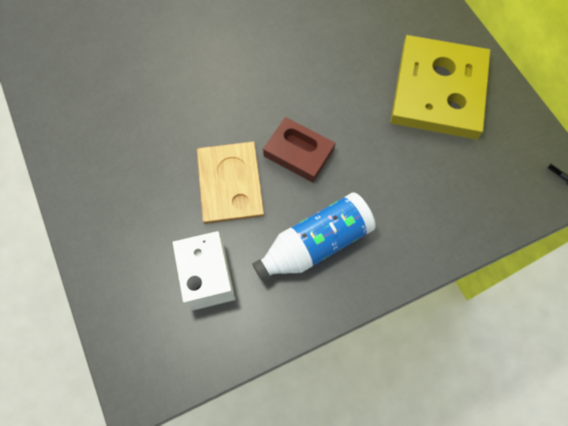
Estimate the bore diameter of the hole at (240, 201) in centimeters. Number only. 2.7
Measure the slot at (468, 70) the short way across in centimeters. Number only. 1.2
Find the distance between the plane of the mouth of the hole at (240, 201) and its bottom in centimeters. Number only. 0.8
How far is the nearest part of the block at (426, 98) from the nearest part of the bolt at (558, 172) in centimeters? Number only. 11.7
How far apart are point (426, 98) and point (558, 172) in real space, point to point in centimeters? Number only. 24.1
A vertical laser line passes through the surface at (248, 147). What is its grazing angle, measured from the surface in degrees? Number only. 90
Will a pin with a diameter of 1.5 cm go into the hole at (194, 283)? Yes
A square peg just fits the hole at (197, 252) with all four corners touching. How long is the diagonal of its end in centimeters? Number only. 1.2
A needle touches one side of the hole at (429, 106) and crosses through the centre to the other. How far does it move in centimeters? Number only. 1.3
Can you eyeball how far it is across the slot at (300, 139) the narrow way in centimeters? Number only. 2.5
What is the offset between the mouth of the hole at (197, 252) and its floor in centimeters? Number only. 1.4
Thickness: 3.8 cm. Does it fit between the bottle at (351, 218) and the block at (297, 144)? Yes
